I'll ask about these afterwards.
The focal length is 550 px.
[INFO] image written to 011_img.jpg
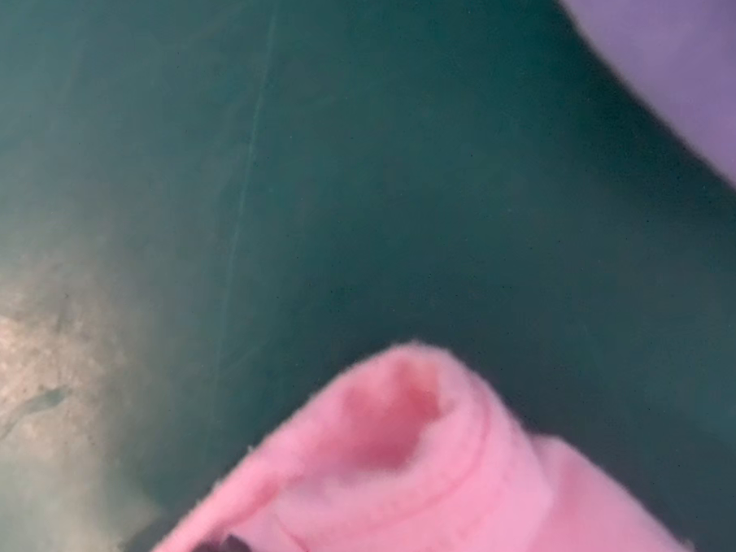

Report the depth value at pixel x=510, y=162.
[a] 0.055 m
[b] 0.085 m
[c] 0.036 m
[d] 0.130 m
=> [b] 0.085 m
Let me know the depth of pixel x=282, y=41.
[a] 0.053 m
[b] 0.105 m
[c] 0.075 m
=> [c] 0.075 m
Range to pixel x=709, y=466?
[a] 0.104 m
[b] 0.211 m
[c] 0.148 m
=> [a] 0.104 m
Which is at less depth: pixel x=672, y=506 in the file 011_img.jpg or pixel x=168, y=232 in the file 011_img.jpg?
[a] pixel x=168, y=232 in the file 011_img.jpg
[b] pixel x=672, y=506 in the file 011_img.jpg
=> [a] pixel x=168, y=232 in the file 011_img.jpg
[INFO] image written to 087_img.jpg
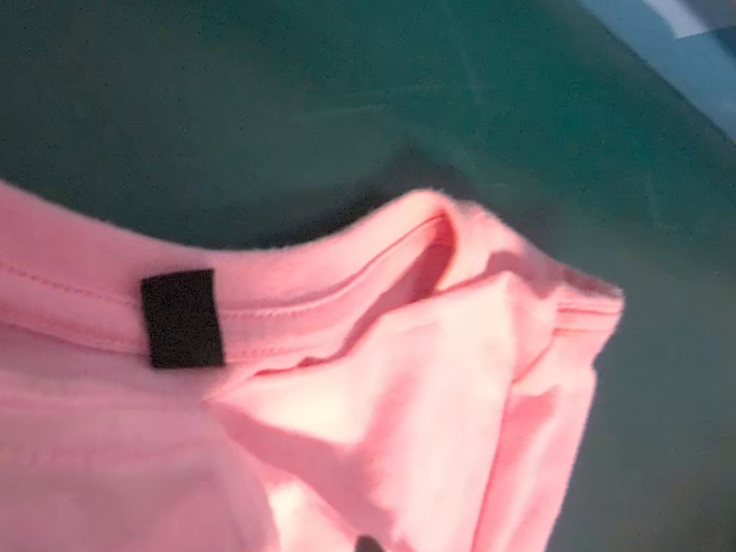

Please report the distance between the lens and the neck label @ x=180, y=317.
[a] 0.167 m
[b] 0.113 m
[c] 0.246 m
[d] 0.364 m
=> [b] 0.113 m
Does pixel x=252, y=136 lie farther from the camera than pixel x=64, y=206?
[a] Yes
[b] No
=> [a] Yes
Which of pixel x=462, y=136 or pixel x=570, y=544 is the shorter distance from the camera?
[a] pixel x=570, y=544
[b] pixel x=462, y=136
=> [b] pixel x=462, y=136
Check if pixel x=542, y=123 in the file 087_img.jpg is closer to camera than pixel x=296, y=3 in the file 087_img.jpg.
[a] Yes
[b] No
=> [b] No
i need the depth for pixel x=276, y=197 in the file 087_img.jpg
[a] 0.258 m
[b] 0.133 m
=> [b] 0.133 m
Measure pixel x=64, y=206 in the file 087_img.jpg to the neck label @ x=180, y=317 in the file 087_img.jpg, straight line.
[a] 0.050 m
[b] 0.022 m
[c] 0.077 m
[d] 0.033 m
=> [d] 0.033 m
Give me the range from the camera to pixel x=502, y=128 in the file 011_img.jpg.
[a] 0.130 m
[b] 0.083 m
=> [b] 0.083 m
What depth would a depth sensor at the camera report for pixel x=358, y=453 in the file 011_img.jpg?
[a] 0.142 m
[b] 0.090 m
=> [b] 0.090 m
